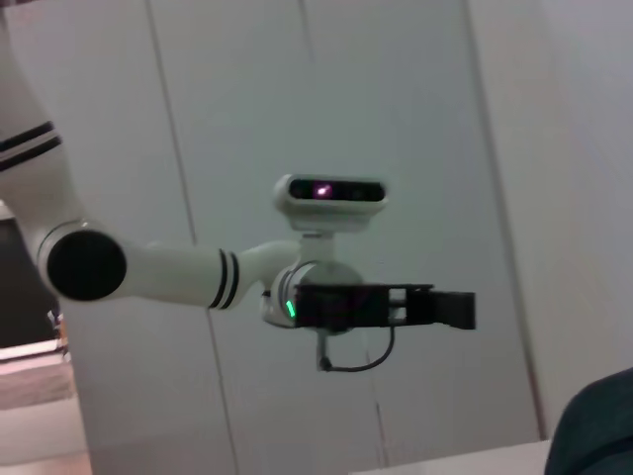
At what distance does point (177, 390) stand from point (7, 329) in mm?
2973

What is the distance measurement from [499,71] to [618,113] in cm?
41.4

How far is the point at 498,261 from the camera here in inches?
51.22

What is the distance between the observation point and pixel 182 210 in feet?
4.621

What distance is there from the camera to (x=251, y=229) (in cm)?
138.4

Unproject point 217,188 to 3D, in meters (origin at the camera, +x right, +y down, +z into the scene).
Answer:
(-0.248, -0.119, 1.400)

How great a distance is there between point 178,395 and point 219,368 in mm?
110

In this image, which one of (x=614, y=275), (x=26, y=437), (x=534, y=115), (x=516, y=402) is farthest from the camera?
(x=26, y=437)

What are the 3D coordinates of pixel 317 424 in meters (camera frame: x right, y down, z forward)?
(-0.012, 0.412, 1.339)

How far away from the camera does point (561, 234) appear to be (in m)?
1.025

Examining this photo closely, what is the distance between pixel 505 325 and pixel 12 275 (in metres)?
3.442

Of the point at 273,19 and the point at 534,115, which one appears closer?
the point at 534,115

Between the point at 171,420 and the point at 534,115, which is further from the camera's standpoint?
the point at 171,420

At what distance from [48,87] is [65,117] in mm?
84

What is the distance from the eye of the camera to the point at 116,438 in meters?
1.387

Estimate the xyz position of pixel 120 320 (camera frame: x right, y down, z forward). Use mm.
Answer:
(-469, 187, 1392)

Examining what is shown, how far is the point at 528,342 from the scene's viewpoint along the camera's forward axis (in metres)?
1.274

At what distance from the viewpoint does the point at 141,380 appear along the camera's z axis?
1382 mm

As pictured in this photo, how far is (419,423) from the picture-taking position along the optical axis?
51.60 inches

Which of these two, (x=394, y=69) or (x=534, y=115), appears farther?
(x=394, y=69)

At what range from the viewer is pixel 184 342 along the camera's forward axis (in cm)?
137.5

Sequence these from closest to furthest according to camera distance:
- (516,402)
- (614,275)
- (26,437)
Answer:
(614,275) → (516,402) → (26,437)

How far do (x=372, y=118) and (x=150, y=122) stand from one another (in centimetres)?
52.4
